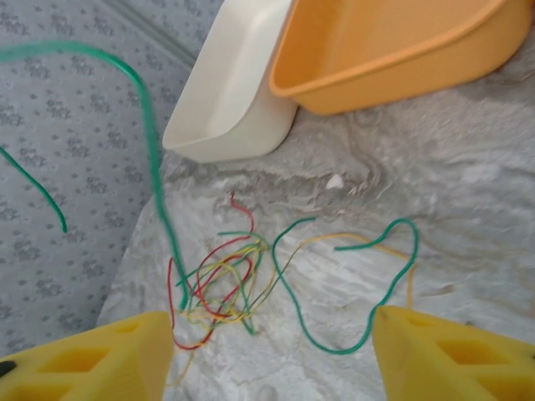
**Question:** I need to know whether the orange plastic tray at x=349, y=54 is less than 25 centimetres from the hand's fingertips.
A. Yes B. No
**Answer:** B.

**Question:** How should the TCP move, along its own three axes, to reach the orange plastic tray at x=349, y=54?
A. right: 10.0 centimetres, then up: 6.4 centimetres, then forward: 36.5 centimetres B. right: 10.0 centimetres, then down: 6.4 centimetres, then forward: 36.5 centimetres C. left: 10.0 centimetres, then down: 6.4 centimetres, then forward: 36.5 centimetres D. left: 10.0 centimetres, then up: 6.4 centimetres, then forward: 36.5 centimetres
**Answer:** A.

